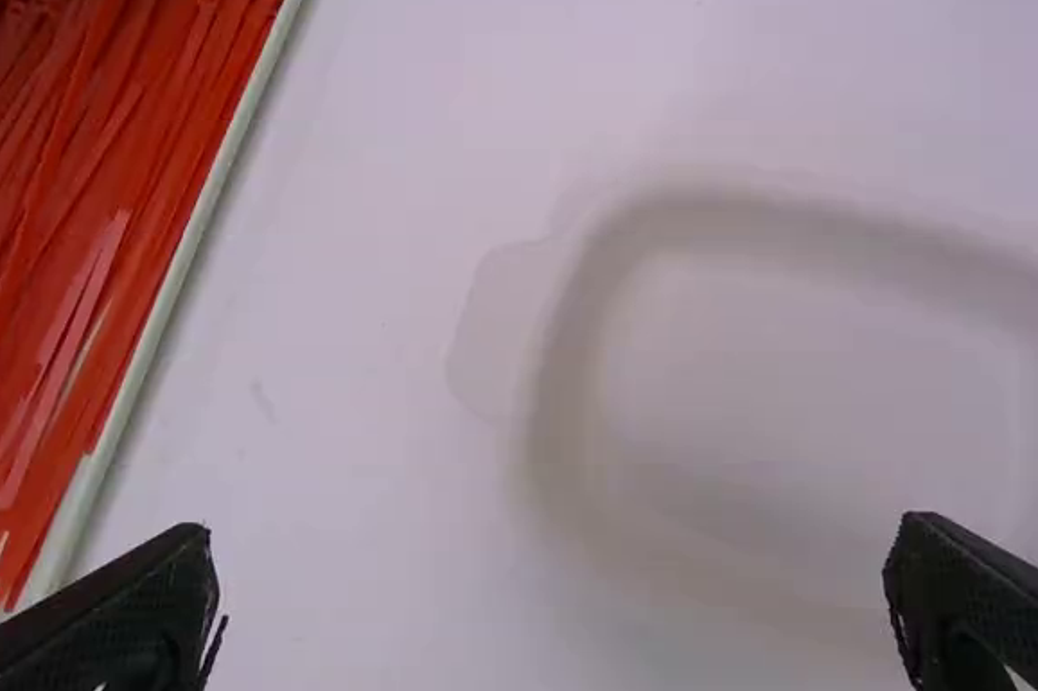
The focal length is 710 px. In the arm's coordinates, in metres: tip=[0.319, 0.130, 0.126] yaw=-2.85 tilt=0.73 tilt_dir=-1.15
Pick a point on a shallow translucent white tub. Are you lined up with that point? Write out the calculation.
Shallow translucent white tub: at (783, 383)
Spot straight below the gripper: (615, 520)
Gap right in the picture ≈ 0.062 m
Gap up in the picture ≈ 0.047 m
Picture right, in the arm's axes = (cos(yaw), sin(yaw)) = (cos(-2.85), sin(-2.85)) = (-0.958, -0.287)
Picture up, in the arm's axes = (-sin(yaw), cos(yaw)) = (0.287, -0.958)
Move = gap right * picture right + gap up * picture up = 0.062 * (-0.958, -0.287) + 0.047 * (0.287, -0.958) = (-0.046, -0.063) m
Target = tip + move = (0.319, 0.130) + (-0.046, -0.063) = (0.273, 0.067) m
Length of the move = sqrt((-0.046)^2 + (-0.063)^2) = 0.078 m
Lined up (within 0.02 m)? 0.078 >= 0.02, so no
